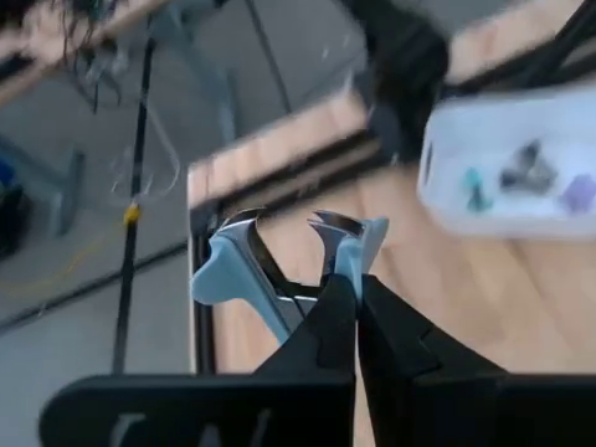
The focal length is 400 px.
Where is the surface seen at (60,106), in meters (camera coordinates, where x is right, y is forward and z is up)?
(-1.925, 3.357, 0.952)

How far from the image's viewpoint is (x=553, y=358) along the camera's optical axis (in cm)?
36.3

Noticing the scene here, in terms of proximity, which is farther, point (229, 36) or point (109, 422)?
point (229, 36)

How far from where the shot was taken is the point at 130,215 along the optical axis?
225.2 cm

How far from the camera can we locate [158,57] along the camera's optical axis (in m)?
3.05

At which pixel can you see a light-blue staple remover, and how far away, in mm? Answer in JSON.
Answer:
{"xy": [231, 276], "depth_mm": 126}

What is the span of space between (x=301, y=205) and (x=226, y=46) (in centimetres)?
249.1

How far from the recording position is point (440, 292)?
442 mm

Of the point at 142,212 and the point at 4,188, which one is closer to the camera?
the point at 142,212

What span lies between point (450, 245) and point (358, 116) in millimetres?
270

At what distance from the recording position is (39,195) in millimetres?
2839

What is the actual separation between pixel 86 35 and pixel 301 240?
1.55m

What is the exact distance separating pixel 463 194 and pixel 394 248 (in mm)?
106

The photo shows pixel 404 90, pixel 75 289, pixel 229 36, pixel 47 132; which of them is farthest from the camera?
pixel 47 132

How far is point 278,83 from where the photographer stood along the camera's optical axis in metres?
2.28

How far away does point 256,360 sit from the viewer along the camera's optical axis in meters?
0.50

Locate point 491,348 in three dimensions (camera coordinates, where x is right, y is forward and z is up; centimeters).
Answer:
(19.4, 39.1, -12.6)

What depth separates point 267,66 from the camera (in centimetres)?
241.5
